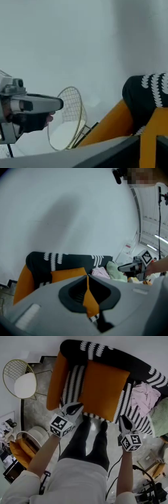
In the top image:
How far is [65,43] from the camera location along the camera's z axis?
1262 mm

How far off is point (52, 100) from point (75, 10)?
2.824 feet

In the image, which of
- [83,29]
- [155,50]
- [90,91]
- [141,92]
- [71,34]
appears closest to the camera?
[155,50]

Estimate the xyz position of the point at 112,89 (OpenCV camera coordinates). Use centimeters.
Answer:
(23.7, 4.9, 103.4)

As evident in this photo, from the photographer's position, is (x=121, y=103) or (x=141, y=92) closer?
(x=141, y=92)

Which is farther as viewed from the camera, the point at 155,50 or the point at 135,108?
the point at 135,108

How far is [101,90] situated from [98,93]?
82 mm

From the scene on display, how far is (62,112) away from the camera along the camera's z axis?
5.281 feet

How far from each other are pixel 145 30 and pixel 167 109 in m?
0.45

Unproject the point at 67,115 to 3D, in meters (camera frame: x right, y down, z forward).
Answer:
(-0.201, 0.368, 1.558)

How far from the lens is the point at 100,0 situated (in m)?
0.68

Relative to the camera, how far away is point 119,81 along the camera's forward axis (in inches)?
36.32

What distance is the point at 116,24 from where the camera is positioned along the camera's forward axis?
682 millimetres

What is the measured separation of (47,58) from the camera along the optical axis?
1.60 m

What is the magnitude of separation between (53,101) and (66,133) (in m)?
1.18

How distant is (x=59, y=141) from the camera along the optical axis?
1.31 metres

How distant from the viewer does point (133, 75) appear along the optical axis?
30.75 inches

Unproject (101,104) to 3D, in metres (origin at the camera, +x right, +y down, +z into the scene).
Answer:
(0.177, 0.221, 1.312)

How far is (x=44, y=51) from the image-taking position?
1.58 meters

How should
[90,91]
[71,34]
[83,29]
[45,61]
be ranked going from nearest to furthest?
[83,29]
[71,34]
[90,91]
[45,61]

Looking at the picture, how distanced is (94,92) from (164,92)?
2.686 feet

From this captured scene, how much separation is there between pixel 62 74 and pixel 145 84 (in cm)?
115.8

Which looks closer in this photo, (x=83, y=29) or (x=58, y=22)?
(x=83, y=29)
